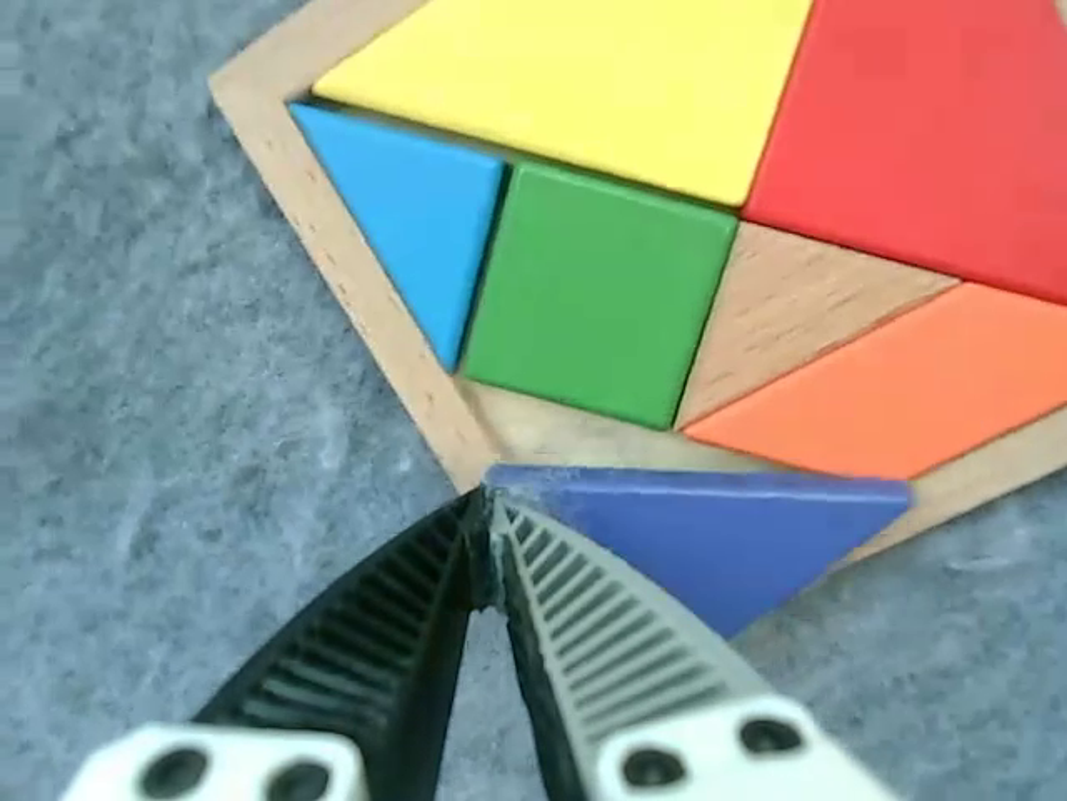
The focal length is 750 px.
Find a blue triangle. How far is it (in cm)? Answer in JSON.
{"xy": [409, 191], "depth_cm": 11.8}
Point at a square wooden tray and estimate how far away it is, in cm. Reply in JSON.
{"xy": [359, 292], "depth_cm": 12.3}
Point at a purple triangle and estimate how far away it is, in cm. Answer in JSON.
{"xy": [717, 526], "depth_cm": 12.2}
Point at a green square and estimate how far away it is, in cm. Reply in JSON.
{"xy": [599, 289], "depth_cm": 11.9}
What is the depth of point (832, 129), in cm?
11.1
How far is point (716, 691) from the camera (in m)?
0.08
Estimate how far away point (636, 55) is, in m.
0.11
